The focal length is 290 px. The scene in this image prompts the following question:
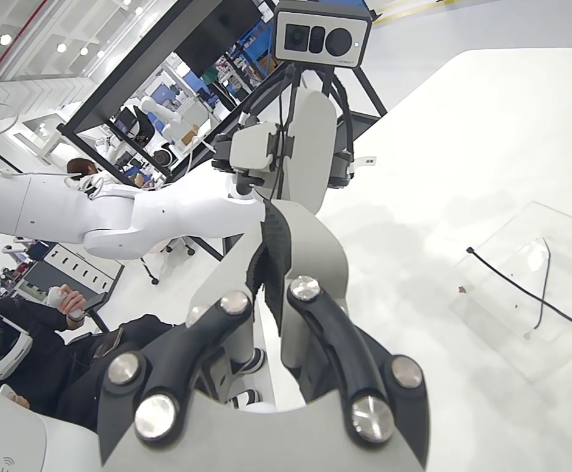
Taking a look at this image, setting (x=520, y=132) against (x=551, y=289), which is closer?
(x=551, y=289)

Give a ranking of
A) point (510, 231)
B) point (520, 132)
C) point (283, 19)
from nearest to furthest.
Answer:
point (283, 19) < point (510, 231) < point (520, 132)

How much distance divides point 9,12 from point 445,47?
180.96 inches

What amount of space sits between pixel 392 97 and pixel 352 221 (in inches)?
67.71

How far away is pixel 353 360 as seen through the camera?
6.7 cm

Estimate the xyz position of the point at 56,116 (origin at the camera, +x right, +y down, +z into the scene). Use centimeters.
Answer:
(-349.4, -175.4, 406.2)

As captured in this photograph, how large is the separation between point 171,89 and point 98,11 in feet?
8.317

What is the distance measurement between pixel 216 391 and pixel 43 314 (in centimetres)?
134.0

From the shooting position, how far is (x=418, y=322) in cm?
30.2

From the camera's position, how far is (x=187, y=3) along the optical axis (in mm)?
692

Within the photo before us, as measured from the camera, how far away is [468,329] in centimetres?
27.0

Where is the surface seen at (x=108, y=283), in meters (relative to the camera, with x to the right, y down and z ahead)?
(-1.824, 0.510, 2.972)

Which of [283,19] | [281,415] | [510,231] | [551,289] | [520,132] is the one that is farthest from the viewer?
[520,132]

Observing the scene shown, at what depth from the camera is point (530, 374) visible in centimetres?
22.3

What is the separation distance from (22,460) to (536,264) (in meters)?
0.528

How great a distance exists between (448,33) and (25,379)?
2815 millimetres

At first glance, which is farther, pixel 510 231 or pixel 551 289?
pixel 510 231

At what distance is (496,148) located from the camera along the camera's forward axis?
363 mm

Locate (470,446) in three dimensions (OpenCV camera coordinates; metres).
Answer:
(0.131, 0.151, 0.221)

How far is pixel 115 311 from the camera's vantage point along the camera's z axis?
2486 millimetres

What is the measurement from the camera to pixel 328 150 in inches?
5.96

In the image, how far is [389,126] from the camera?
0.558 m

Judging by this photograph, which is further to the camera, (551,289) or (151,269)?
(151,269)
